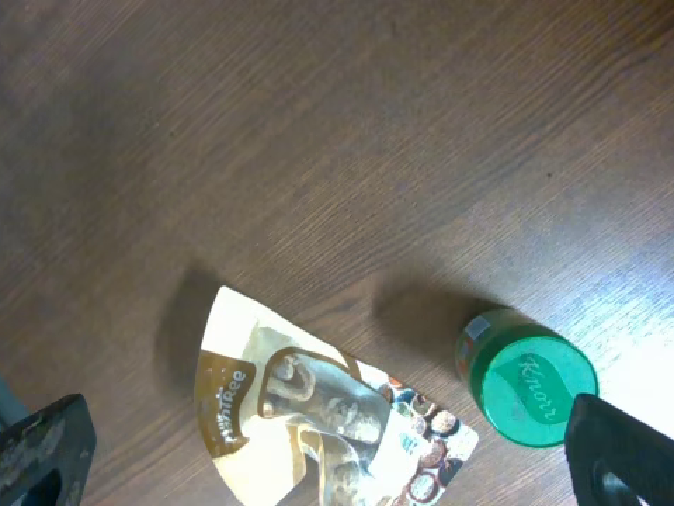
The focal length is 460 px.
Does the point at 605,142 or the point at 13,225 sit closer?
the point at 605,142

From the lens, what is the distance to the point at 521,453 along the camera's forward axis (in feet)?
1.121

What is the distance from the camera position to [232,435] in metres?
0.311

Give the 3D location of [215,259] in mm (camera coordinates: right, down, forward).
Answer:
(-93, 5, 349)

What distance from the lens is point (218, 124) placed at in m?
0.342

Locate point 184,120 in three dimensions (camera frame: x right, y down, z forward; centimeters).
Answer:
(-11.6, -10.1, 34.4)

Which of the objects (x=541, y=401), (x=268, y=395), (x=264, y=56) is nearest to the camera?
(x=541, y=401)

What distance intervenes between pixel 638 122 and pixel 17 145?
0.466 meters

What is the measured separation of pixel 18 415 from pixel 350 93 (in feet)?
1.191

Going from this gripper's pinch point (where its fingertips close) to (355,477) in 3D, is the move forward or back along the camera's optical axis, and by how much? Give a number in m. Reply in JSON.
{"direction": "forward", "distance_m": 0.211}

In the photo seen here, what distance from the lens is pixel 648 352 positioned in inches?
13.00

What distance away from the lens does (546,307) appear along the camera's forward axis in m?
0.334

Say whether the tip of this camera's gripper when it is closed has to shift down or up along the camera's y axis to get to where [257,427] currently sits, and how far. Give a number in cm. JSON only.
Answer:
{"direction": "down", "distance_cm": 8.5}

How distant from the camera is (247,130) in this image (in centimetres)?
34.1

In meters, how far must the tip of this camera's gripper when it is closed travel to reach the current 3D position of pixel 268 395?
0.231

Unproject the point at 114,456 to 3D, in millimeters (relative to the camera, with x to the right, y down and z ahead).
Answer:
(-181, 165, 367)

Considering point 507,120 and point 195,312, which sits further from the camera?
point 195,312

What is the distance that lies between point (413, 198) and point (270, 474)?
0.716 feet

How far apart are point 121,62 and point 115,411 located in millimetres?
274

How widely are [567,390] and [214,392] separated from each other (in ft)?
0.730

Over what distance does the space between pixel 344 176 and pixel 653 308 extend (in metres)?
0.243

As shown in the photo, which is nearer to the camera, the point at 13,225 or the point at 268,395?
the point at 268,395

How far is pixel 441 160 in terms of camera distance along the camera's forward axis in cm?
33.2

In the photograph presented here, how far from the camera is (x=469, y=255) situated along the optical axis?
33.5 centimetres

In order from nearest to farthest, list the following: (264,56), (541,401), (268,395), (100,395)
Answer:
(541,401), (268,395), (264,56), (100,395)

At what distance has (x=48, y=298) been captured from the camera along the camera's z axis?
1.187ft

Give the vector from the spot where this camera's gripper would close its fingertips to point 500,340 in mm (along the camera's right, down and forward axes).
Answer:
(96, 17, 170)
